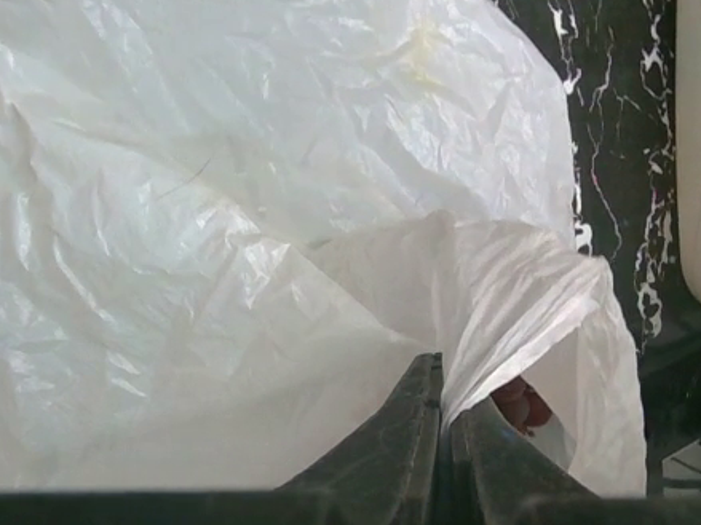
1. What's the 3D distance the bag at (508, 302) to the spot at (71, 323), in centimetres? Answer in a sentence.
A straight line from the bag at (508, 302) to the spot at (71, 323) would be 14 centimetres long.
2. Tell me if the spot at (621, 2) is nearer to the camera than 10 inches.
no
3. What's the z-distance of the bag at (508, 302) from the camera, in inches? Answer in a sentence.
Seen from the camera, the bag at (508, 302) lies at a depth of 5 inches.
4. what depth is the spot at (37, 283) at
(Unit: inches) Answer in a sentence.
Looking through the camera, the spot at (37, 283) is about 8 inches away.
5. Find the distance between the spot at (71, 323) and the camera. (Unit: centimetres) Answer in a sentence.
Along the camera's viewing axis, the spot at (71, 323) is 21 centimetres out.
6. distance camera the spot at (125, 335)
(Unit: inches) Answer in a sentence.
Along the camera's viewing axis, the spot at (125, 335) is 8 inches out.
